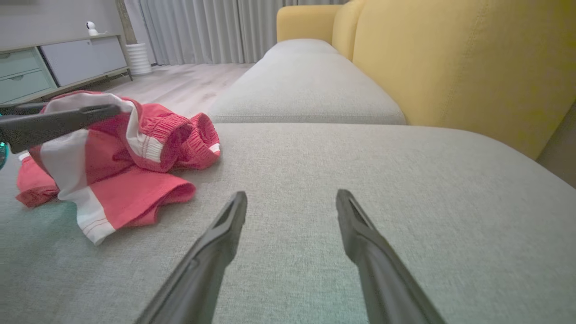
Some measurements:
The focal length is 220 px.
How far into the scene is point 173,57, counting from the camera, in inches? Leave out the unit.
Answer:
137.2
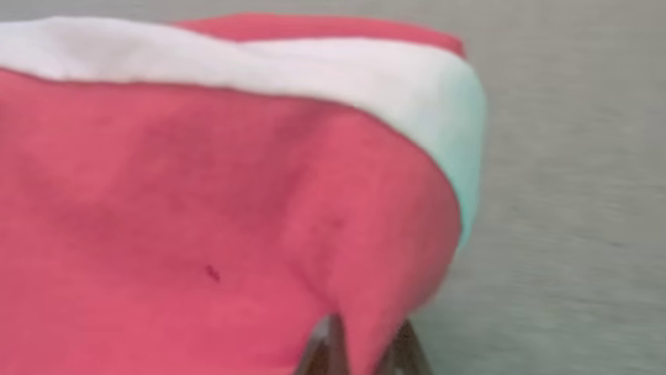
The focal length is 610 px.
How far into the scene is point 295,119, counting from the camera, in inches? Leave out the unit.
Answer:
4.6
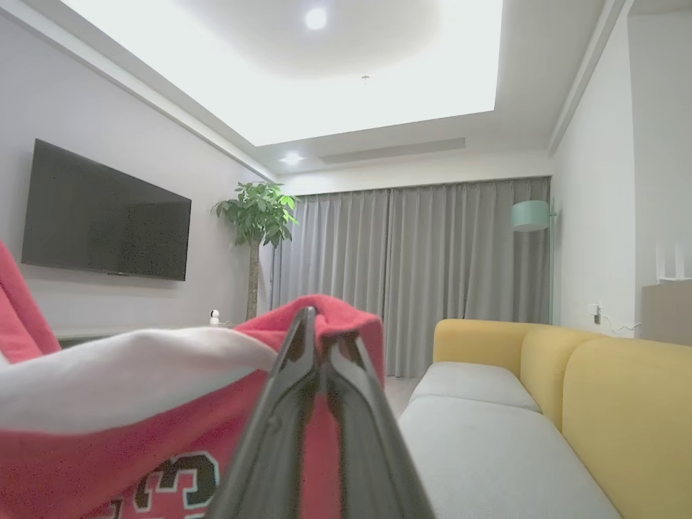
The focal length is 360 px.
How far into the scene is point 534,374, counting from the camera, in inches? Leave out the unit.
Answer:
77.1
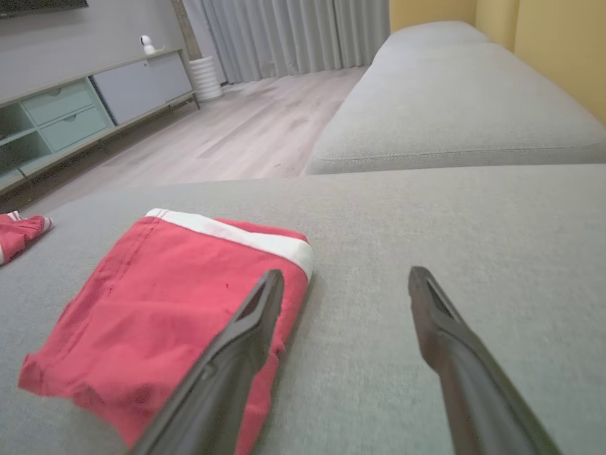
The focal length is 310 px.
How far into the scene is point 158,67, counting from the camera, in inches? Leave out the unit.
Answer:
103.3
